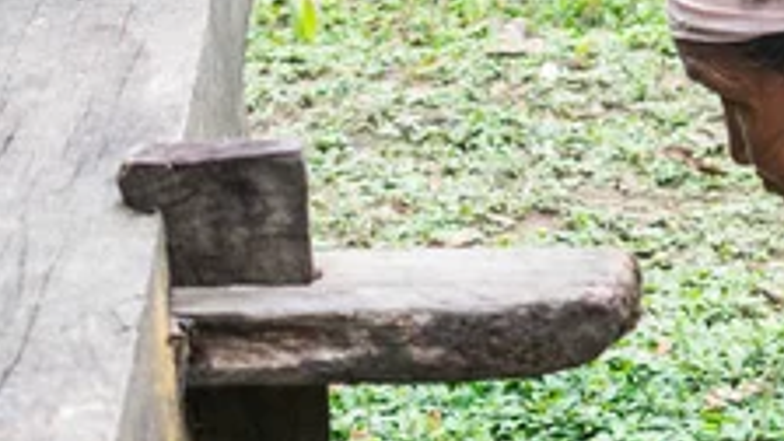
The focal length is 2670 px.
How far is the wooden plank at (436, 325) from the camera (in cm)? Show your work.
Opposite edges: (173, 319), (639, 310)
Actual span ≈ 35.0 cm
Span in the image = sqrt((639 - 173)^2 + (319 - 310)^2) = 466 px
Depth = focal length * actual span / span in the image = 2670 * 35.0 / 466 = 200.5 cm
